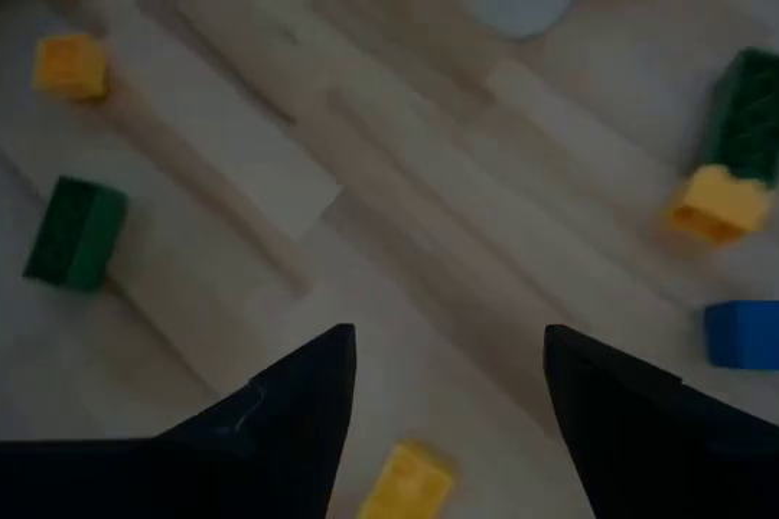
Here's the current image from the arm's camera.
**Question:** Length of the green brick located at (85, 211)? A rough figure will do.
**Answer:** 6 cm.

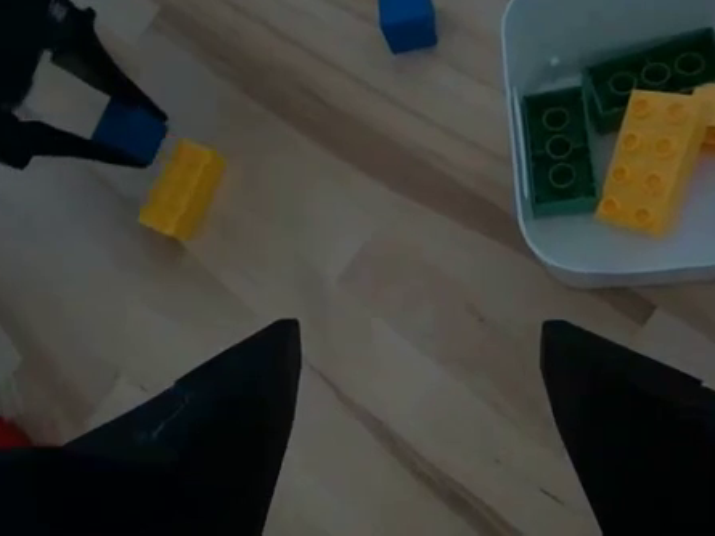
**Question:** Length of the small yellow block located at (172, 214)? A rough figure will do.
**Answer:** 6 cm.

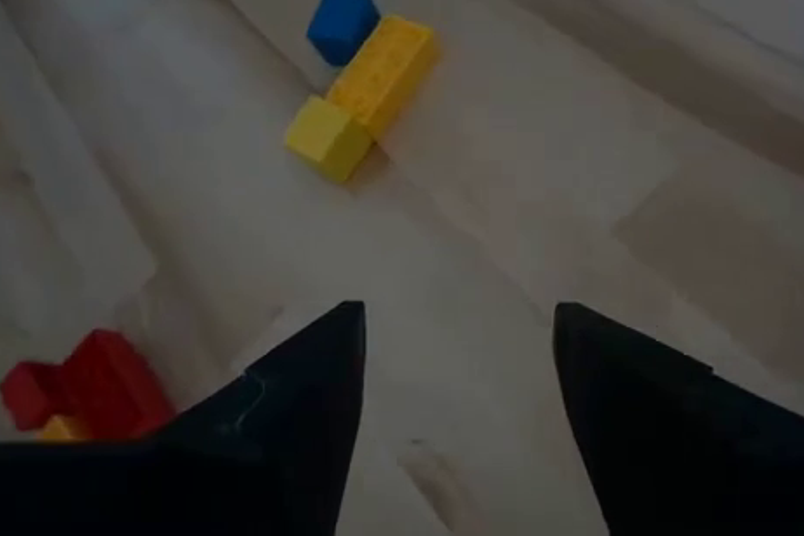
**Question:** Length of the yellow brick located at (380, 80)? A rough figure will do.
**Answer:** 6 cm.

